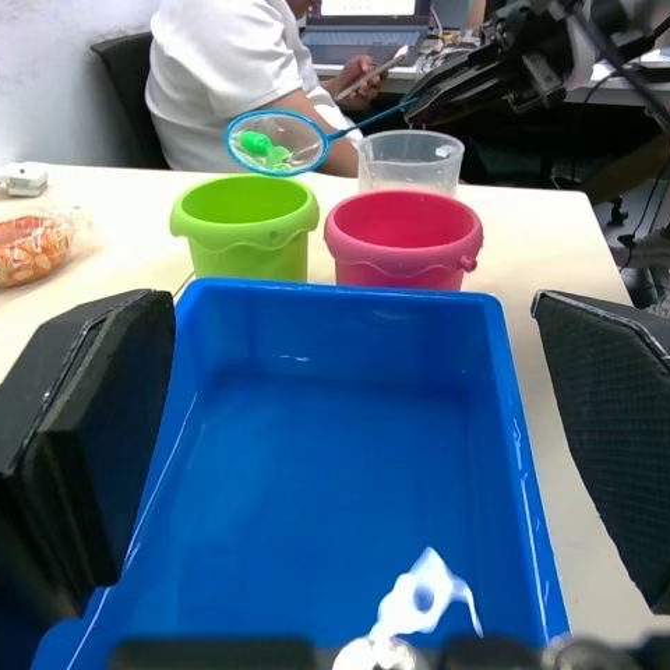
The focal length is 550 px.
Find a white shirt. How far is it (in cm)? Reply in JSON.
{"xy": [233, 69], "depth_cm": 82.9}
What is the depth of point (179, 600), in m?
0.226
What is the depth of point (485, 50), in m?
0.333
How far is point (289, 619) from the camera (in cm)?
21.7
